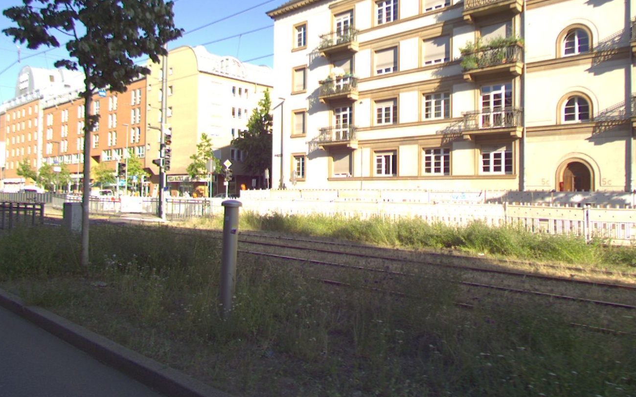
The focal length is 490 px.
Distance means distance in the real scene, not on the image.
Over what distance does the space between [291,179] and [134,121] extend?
4691cm

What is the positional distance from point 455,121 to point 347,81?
320 inches

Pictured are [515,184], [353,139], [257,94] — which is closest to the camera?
[515,184]

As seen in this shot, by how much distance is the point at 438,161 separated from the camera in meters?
31.1

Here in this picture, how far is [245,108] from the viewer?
214ft

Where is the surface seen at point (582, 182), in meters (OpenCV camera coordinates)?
(12.50, -0.74, 22.68)

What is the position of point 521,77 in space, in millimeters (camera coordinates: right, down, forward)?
(10410, -6011, 24346)

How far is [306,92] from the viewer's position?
35.3 meters

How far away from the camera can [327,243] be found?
14.7m

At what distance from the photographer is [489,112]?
25683 mm

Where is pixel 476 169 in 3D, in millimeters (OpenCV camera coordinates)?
(8591, -1520, 26077)

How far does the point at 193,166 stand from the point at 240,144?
9.72 metres

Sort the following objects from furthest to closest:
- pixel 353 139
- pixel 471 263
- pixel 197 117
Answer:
1. pixel 197 117
2. pixel 353 139
3. pixel 471 263

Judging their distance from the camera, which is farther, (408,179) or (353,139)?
(353,139)

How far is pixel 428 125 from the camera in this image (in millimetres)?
28115

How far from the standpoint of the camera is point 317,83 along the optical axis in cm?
3443

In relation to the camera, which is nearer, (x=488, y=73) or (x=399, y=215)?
(x=399, y=215)

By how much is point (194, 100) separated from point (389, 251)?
52190 millimetres

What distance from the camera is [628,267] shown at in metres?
10.4

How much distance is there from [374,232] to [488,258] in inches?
140

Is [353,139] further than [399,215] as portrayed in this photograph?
Yes

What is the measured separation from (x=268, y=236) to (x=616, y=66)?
682 inches

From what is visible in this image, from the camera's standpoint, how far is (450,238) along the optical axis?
1235cm
